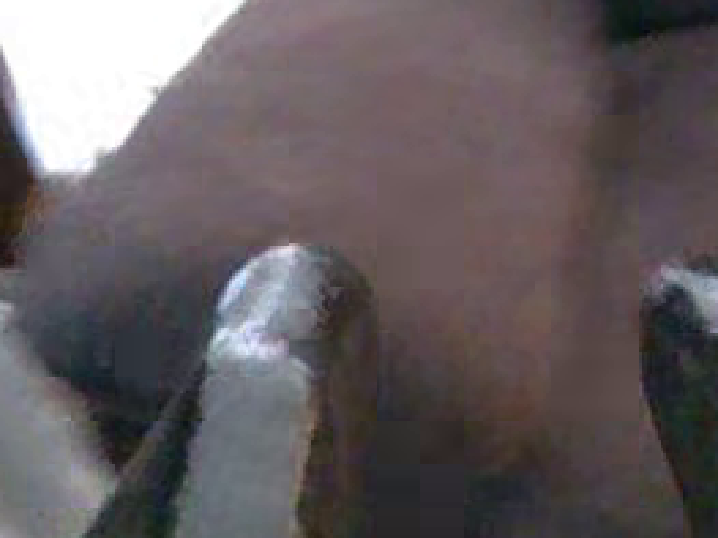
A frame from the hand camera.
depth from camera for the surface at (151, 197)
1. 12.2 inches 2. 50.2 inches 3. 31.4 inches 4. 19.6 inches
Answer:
4
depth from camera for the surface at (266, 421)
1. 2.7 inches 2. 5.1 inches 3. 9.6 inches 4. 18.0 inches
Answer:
1
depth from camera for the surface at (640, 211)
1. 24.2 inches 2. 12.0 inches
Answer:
1
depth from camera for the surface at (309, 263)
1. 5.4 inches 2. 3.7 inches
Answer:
2
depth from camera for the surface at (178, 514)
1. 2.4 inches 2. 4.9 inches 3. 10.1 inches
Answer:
1
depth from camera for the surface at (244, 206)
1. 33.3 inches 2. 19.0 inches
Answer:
2
